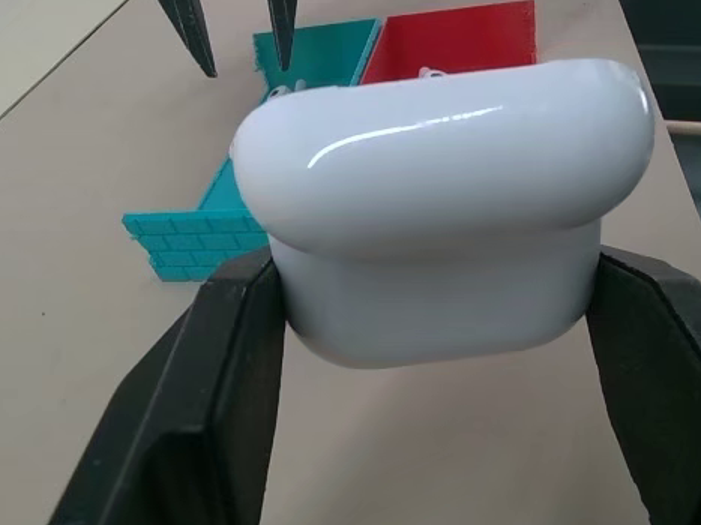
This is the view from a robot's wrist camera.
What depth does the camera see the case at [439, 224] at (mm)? 69 mm from the camera.
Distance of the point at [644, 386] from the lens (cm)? About 7.6 cm from the camera.
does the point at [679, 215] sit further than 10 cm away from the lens yep
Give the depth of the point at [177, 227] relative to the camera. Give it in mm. It's about 206 mm away.
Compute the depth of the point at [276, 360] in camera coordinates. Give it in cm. It's 9.3 cm away.
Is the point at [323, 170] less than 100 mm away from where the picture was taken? yep
